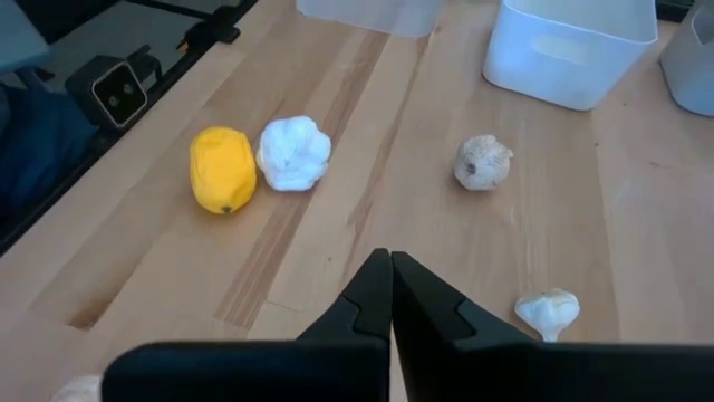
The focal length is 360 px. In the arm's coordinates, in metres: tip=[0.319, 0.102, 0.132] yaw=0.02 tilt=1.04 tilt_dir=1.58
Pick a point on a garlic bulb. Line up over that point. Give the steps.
Garlic bulb: at (549, 308)
Where the gripper would land: (373, 378)
Gap right in the picture ≈ 0.105 m
Gap up in the picture ≈ 0.031 m
Picture right, in the arm's axes = (cos(yaw), sin(yaw)) = (cos(0.02), sin(0.02)) = (1.000, 0.020)
Picture up, in the arm's axes = (-sin(yaw), cos(yaw)) = (-0.020, 1.000)
Move = gap right × picture right + gap up × picture up = 0.105 × (1.000, 0.020) + 0.031 × (-0.020, 1.000) = (0.104, 0.033) m
New position = tip + move = (0.319, 0.102) + (0.104, 0.033) = (0.423, 0.135) m
Distance to move = √(0.104² + 0.033²) = 0.109 m
Lined up to begin with (within 0.02 m)? 0.109 ≥ 0.02, so no
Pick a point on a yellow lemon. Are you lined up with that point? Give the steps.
Yellow lemon: at (224, 176)
Where the gripper would land: (373, 378)
Gap right in the picture ≈ -0.104 m
Gap up in the picture ≈ 0.118 m
Picture right, in the arm's axes = (cos(yaw), sin(yaw)) = (cos(0.02), sin(0.02)) = (1.000, 0.020)
Picture up, in the arm's axes = (-sin(yaw), cos(yaw)) = (-0.020, 1.000)
Move = gap right × picture right + gap up × picture up = -0.104 × (1.000, 0.020) + 0.118 × (-0.020, 1.000) = (-0.106, 0.116) m
New position = tip + move = (0.319, 0.102) + (-0.106, 0.116) = (0.213, 0.218) m
Distance to move = √((-0.106)² + 0.116²) = 0.157 m
Lined up (within 0.02 m)? 0.157 ≥ 0.02, so no
